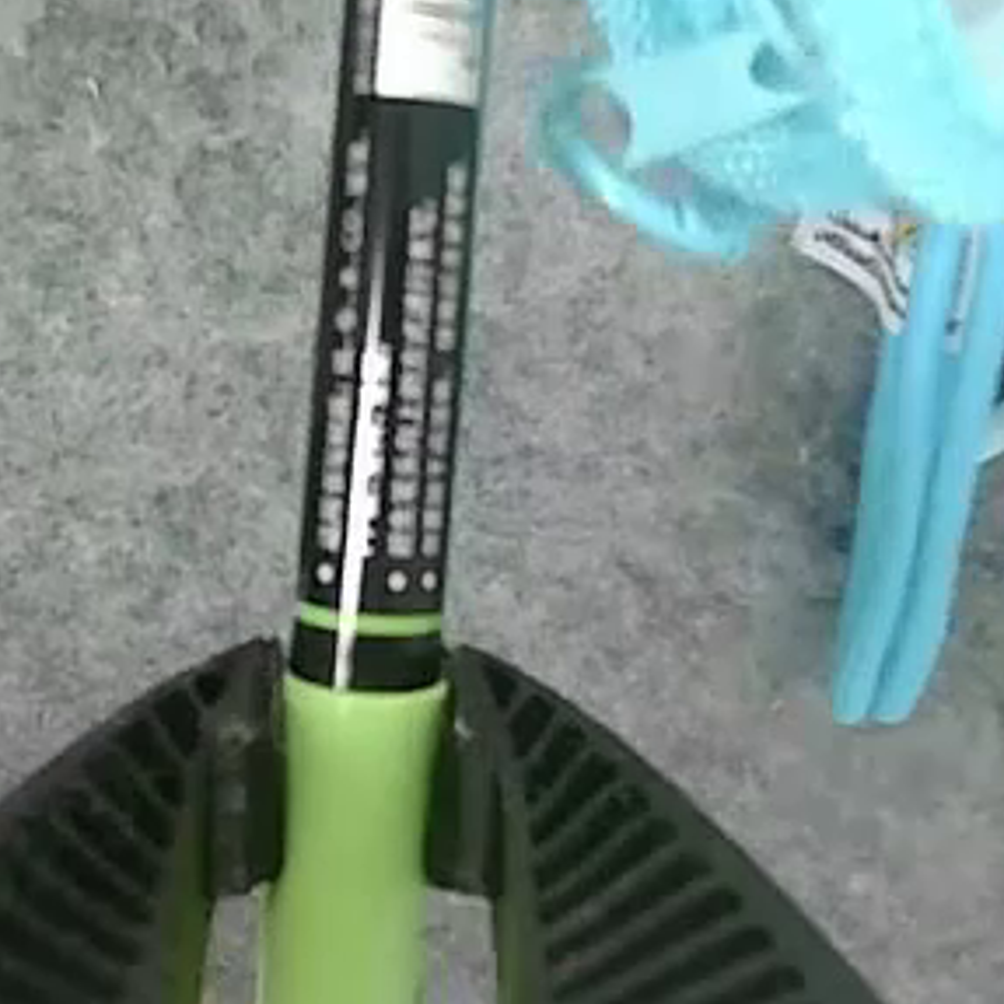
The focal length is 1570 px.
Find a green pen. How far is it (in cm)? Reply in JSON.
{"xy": [397, 306], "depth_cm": 12.5}
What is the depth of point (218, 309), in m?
0.206
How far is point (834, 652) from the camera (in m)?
0.226
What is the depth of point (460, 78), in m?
0.125
